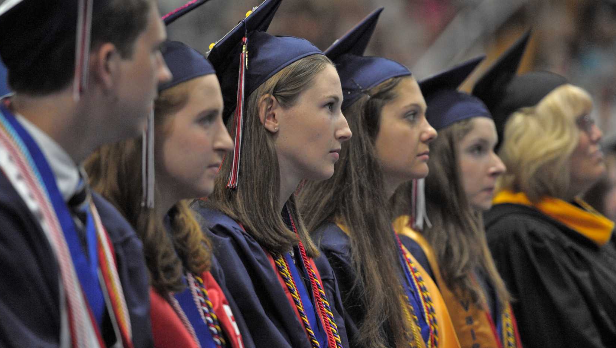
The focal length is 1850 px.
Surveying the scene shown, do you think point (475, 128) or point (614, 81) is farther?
point (614, 81)

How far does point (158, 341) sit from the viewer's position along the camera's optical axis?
13.1 feet

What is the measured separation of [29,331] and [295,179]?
244 cm

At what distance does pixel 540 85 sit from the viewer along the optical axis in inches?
344

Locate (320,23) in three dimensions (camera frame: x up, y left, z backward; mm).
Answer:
(1308, -108, -16040)

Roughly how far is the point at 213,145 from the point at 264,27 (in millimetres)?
1452

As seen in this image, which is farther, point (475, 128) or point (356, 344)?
point (475, 128)

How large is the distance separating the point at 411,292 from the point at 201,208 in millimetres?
1357

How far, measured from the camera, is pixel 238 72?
5.36 metres

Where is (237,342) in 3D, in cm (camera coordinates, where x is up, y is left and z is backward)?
(-41, 17, -450)

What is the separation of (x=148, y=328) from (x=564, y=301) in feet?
14.2

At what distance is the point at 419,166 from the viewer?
652cm

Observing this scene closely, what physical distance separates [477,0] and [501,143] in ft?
38.2

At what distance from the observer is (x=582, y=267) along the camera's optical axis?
27.2ft

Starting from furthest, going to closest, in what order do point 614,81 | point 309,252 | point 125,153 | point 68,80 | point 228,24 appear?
point 614,81 → point 228,24 → point 309,252 → point 125,153 → point 68,80

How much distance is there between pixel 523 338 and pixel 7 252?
5.05m

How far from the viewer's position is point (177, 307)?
13.6 ft

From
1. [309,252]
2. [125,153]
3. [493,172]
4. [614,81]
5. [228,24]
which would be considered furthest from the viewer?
[614,81]

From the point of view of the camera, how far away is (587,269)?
8.33m

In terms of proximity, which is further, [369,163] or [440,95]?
[440,95]

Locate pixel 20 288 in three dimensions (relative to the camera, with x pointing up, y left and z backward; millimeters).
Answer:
(-197, 494, -3174)

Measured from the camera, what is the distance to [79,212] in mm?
3501

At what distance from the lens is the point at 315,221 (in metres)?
6.30
